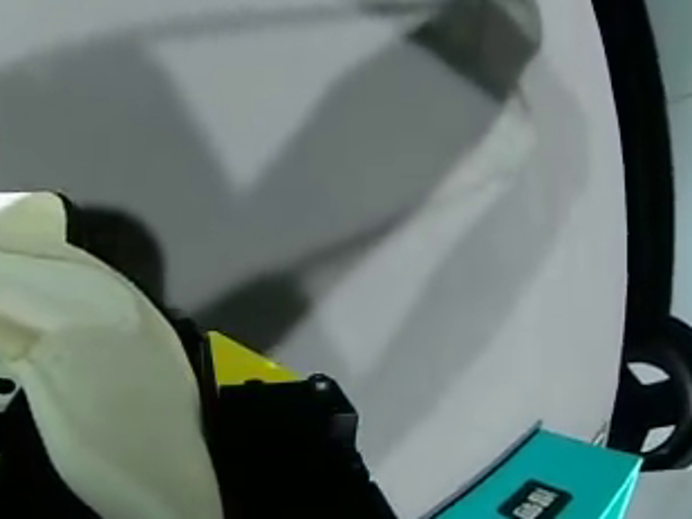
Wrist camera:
Ranking point 305,274 and point 516,441 by distance from the camera, which comes out farther? Reply in plain English.

For point 305,274 versus point 516,441, the deeper object is point 516,441.

Based on this photo, what's the distance between point 408,99 and point 305,274, in inches? No need to be exact. Reply in plain English.

Going straight from point 408,99 to point 305,274 covers 6 inches.

Estimate the distance from the camera to point 204,269. (Unit: inches) No need to be exact. Reply in plain English.

The z-distance from the camera to point 204,269 is 9 inches.

Is point 408,99 located more distant from the camera compared to point 285,215? Reply YES or NO.

YES

Find the depth of point 281,101. (Unit: inches) No need to be exact. Reply in plain English.

In camera coordinates, point 281,101 has a depth of 10 inches.

distance from camera to point 231,211, in inches? No need to be exact. Reply in plain English.

The distance from the camera to point 231,211 comes out to 10 inches.

If you measured straight from point 204,269 to point 516,441 with a ruler, what would you get, in inches? No need to be exact. Reply in plain English.

Point 204,269 and point 516,441 are 16 inches apart.

